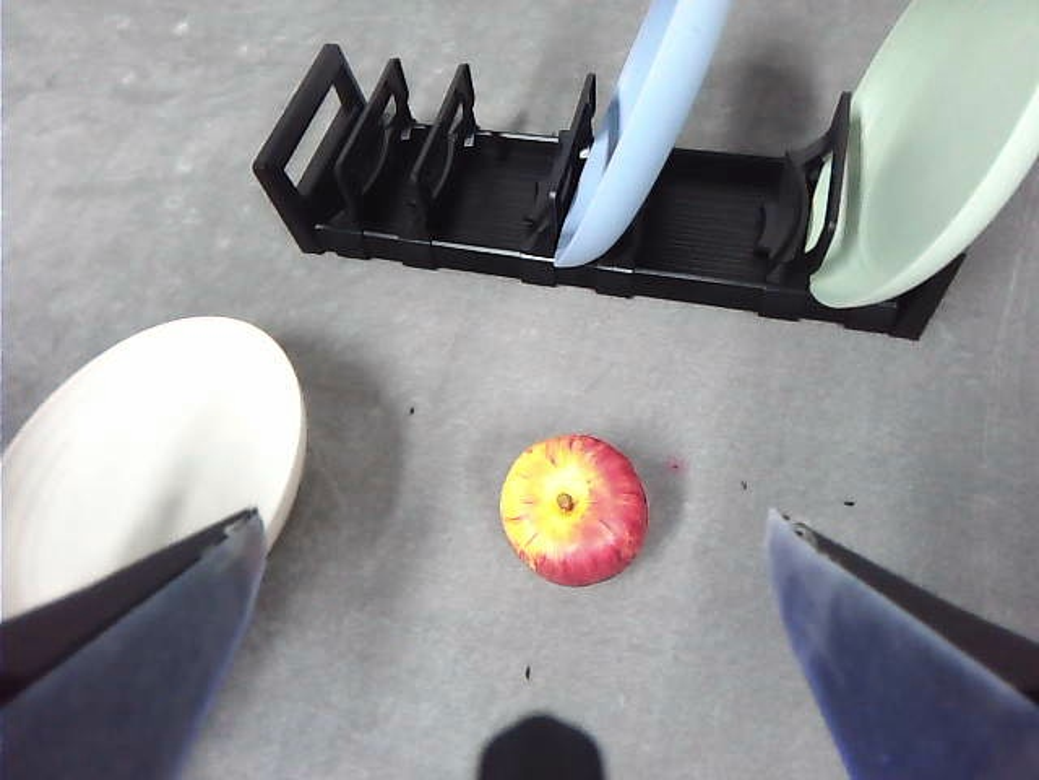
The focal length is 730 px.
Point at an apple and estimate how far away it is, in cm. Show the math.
Location: (575, 512)
Endpoints: (550, 439), (597, 581)
Span in the image = √((597 − 550)² + (581 − 439)²) = 150 px
True span ≈ 6.9 cm
Depth = focal length × true span / span in the image = 730 × 6.9 / 150 = 33.6 cm
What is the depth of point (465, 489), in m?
0.412
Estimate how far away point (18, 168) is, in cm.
59.3
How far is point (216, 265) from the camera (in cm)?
51.7
